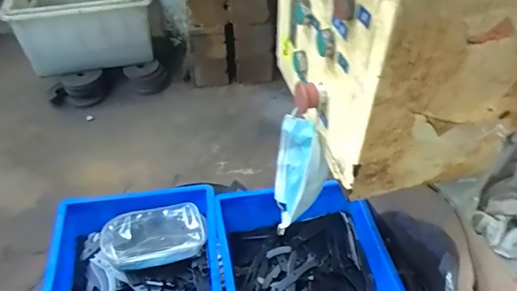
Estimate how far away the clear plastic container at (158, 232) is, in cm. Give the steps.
Endpoints: (99, 247), (206, 229)
Real size ≈ 21.4 cm
Apparent size = sqrt((206 - 99)^2 + (247 - 229)^2) = 109 px
Focal length ≈ 410 px
Distance from the camera = focal length * real size / apparent size = 410 * 21.4 / 109 = 80.5 cm
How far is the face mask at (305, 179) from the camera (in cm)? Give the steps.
Endpoints: (295, 108), (282, 235)
Real size ≈ 18.2 cm
Apparent size = sqrt((295 - 282)^2 + (235 - 108)^2) = 128 px
Distance from the camera = focal length * real size / apparent size = 410 * 18.2 / 128 = 58.3 cm
